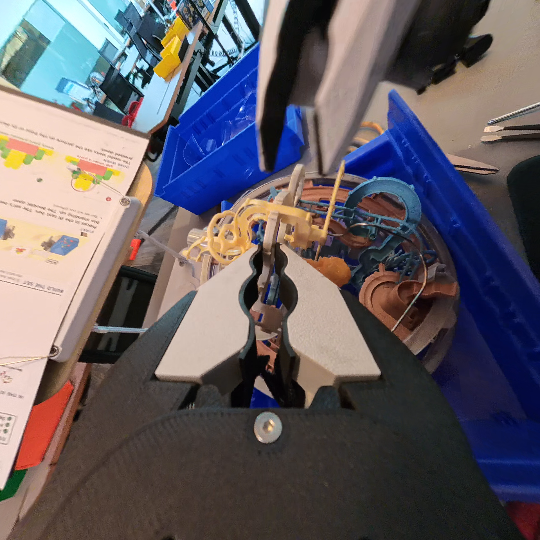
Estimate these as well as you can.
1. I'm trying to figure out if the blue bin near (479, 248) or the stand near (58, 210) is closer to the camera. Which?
the blue bin
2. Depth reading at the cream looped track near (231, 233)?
~0.154 m
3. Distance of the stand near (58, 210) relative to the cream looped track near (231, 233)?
~0.274 m
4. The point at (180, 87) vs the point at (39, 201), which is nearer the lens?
the point at (39, 201)
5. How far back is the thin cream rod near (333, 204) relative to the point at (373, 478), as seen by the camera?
~0.117 m
